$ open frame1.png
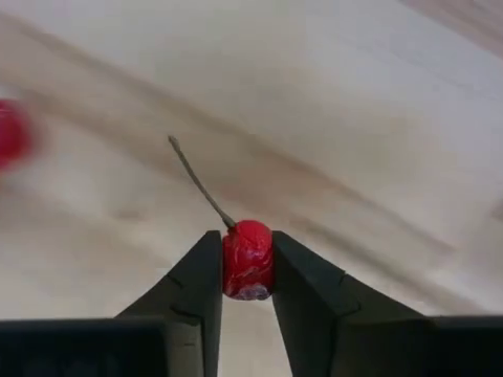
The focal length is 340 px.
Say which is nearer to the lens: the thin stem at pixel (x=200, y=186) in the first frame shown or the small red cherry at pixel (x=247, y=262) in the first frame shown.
The small red cherry.
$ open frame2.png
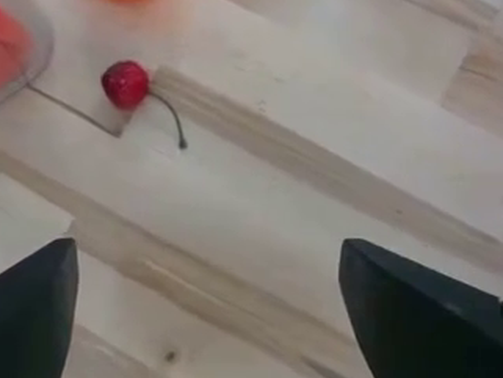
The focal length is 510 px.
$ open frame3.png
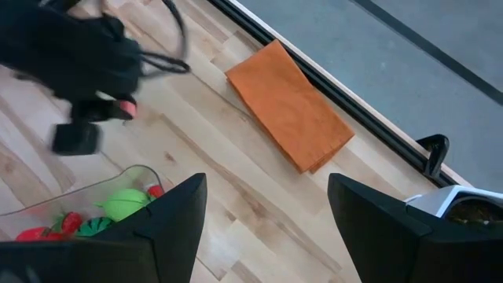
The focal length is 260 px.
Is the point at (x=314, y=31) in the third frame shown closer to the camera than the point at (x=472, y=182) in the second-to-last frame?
Nope.
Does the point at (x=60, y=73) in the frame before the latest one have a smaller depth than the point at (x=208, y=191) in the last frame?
Yep.
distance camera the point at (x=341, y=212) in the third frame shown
About 9.6 cm.
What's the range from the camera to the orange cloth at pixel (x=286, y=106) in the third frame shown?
About 46.3 cm.
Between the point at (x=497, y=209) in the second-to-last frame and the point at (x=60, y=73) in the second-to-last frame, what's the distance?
About 22.1 cm.
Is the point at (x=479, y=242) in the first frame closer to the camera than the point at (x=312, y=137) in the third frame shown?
Yep.
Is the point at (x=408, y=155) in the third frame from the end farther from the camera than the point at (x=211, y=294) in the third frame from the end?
Yep.
